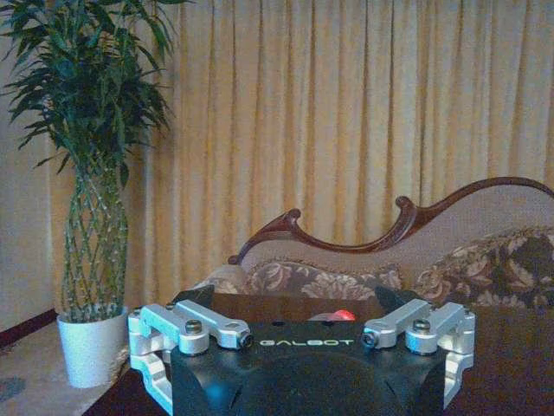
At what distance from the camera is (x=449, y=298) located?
1.416 meters

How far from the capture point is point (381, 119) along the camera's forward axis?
2.198 metres

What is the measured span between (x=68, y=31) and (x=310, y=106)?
4.537 ft

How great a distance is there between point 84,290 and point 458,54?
104.59 inches

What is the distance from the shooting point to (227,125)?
7.655 ft

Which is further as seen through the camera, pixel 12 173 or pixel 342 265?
pixel 12 173

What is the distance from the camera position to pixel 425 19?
2.170 metres

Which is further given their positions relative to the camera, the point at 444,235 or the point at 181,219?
the point at 181,219

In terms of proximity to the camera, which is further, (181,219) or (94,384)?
(181,219)

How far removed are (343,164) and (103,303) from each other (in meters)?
1.652

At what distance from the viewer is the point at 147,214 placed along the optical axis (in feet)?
7.848

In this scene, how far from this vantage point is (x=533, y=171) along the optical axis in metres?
2.166

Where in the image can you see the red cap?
(344, 315)

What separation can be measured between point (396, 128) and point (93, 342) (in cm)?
211.5

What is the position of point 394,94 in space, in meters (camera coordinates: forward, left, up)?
(2.181, -0.743, 0.752)

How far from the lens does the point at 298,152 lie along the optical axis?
227.7 cm

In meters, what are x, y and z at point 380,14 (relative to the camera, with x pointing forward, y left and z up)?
(2.180, -0.655, 1.273)

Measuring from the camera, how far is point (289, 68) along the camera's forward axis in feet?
7.430
